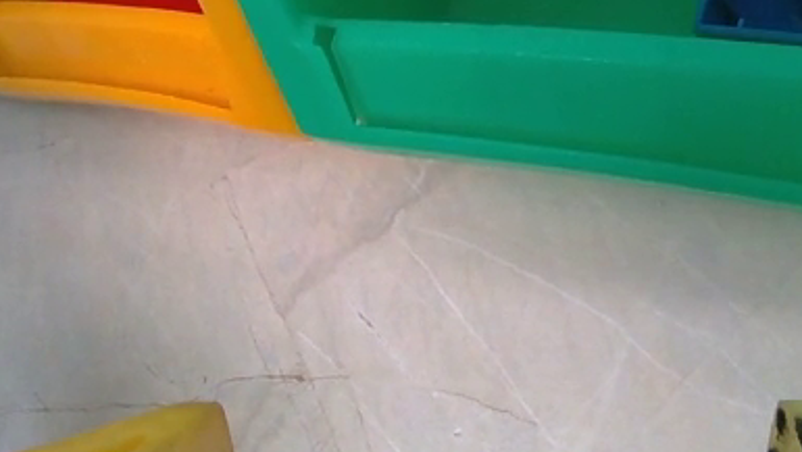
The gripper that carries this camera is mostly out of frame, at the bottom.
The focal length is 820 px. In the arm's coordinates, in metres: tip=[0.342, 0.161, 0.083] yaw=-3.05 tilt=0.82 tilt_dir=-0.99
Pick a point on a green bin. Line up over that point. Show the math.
Green bin: at (600, 123)
Going straight down, the gripper lands at: (668, 402)
Offset right in the image ≈ 0.003 m
Offset up in the image ≈ 0.045 m
Image right, in the arm's axes = (cos(yaw), sin(yaw)) = (cos(-3.05), sin(-3.05)) = (-0.996, -0.091)
Image up, in the arm's axes = (-sin(yaw), cos(yaw)) = (0.091, -0.996)
Move = offset right × image right + offset up × image up = 0.003 × (-0.996, -0.091) + 0.045 × (0.091, -0.996) = (0.001, -0.045) m
New position = tip + move = (0.342, 0.161) + (0.001, -0.045) = (0.343, 0.116) m
Length of the move = √(0.001² + (-0.045)²) = 0.045 m
Lined up already (within 0.02 m)? 0.045 ≥ 0.02, so no
